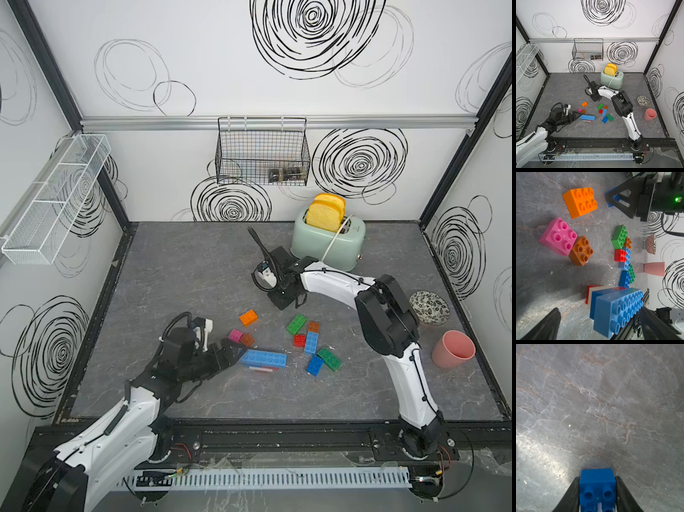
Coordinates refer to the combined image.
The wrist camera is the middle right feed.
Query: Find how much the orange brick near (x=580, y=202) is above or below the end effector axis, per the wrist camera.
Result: up: 9.3 cm
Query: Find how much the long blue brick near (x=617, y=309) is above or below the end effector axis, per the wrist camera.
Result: up: 0.3 cm
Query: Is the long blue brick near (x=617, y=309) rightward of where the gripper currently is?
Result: yep
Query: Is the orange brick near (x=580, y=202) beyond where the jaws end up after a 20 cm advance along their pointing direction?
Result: nope
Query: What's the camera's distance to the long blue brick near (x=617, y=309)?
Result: around 9.2 cm
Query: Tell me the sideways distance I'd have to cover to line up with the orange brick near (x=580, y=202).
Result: left: 2.7 cm
